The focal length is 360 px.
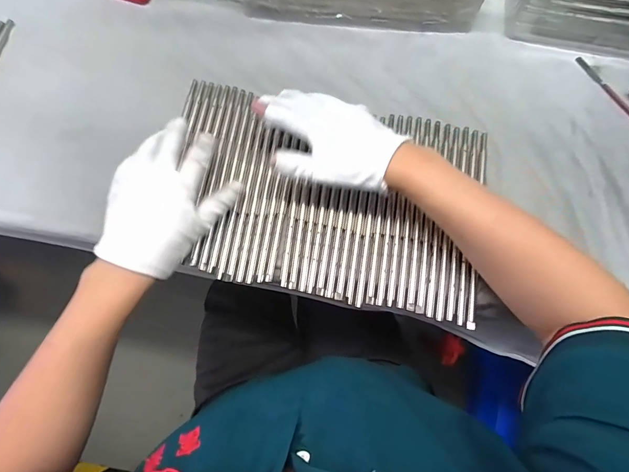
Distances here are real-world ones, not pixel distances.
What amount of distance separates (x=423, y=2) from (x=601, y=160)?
262mm

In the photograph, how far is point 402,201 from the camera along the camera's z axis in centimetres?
38.1

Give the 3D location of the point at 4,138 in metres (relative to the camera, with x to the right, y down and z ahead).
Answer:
(-0.364, -0.114, 0.425)

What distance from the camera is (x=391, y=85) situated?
1.396 feet

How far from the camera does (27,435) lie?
10.60 inches

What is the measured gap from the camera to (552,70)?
16.52 inches

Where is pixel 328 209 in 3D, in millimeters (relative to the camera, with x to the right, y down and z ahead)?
(15, -28, 382)

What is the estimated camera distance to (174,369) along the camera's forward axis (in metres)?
0.679

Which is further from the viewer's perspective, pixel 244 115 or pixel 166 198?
pixel 244 115

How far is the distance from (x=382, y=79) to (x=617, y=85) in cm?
26.3

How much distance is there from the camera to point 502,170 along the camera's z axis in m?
0.389

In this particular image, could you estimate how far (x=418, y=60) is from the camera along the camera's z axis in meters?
0.437

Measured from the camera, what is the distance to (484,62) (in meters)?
0.432

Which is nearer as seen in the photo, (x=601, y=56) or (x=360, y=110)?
(x=360, y=110)

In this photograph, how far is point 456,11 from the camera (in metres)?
0.417

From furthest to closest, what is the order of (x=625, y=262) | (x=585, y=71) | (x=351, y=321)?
(x=351, y=321) → (x=585, y=71) → (x=625, y=262)

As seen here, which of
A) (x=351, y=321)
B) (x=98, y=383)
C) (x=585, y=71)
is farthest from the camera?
(x=351, y=321)

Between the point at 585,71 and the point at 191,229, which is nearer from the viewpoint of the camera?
the point at 191,229

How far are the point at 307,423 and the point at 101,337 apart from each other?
0.612 ft

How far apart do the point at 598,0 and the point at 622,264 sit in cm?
30.3

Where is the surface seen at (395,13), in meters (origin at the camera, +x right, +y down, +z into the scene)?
(0.095, -0.261, 0.431)

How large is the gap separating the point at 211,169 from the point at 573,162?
1.283 feet

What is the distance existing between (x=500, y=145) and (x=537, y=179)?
0.175 ft
